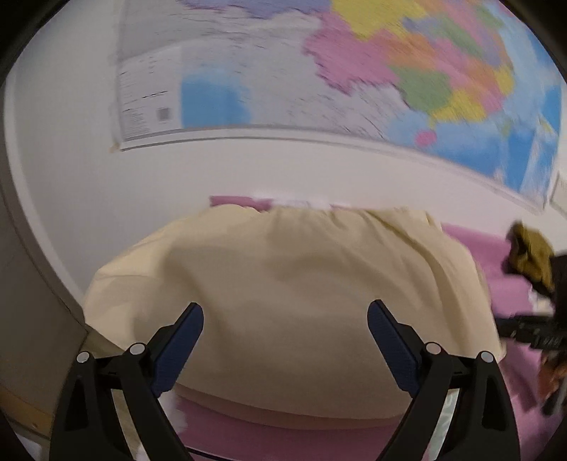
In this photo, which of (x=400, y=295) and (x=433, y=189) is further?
(x=433, y=189)

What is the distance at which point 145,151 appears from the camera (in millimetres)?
285

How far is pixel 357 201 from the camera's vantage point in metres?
0.303

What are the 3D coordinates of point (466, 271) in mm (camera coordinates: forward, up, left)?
(154, -28, -176)

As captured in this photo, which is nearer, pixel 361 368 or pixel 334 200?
pixel 361 368

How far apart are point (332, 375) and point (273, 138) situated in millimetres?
269

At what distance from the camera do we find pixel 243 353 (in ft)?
0.430

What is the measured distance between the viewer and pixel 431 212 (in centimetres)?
29.5

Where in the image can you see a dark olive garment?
[531, 255]

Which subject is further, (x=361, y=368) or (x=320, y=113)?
(x=320, y=113)

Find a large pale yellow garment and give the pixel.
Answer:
(290, 283)

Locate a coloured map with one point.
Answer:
(354, 71)

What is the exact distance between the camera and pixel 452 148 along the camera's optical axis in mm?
230

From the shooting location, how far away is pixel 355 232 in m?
0.216

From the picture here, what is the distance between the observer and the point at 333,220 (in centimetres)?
24.3

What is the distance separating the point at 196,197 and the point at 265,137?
5.67 inches

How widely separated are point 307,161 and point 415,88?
0.191m

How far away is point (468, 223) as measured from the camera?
0.957ft

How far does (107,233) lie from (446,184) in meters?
0.672

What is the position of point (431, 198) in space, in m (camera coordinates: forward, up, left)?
(0.281, 0.069, -0.232)
